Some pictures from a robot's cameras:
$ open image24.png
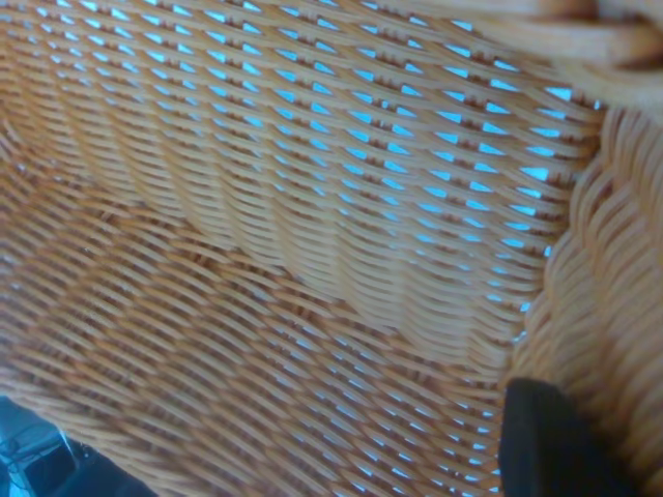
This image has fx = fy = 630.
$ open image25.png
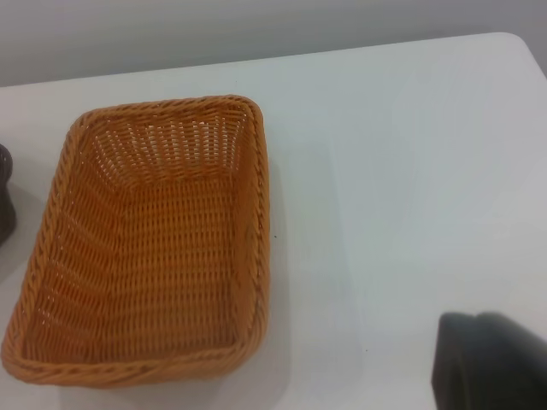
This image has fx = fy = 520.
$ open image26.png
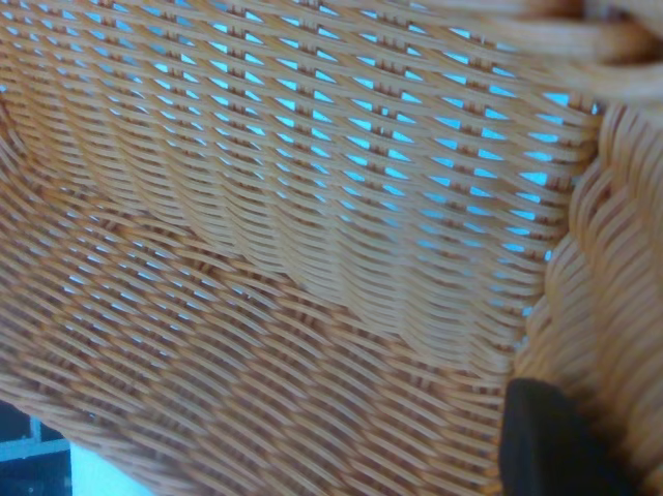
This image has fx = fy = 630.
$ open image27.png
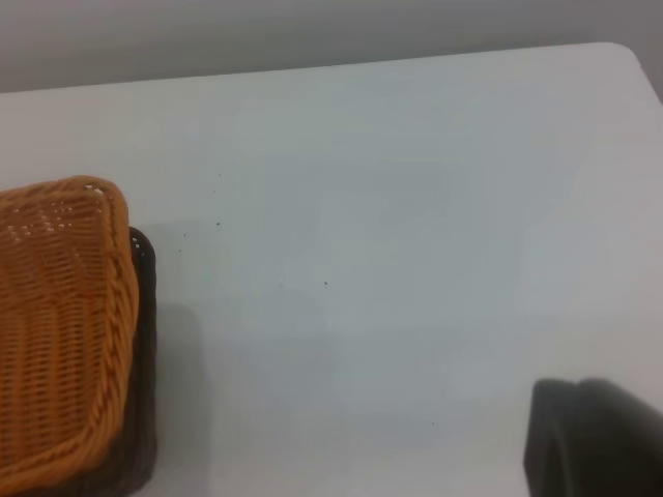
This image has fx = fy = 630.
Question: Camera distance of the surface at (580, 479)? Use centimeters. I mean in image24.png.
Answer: ~8.8 centimetres

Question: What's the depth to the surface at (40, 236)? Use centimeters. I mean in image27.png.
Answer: ~44.1 centimetres

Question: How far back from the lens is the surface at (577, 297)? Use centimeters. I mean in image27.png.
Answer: ~46.0 centimetres

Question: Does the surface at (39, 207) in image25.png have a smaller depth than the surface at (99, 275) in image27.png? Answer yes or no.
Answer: no

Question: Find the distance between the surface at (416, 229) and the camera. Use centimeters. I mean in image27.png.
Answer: ~50.7 centimetres

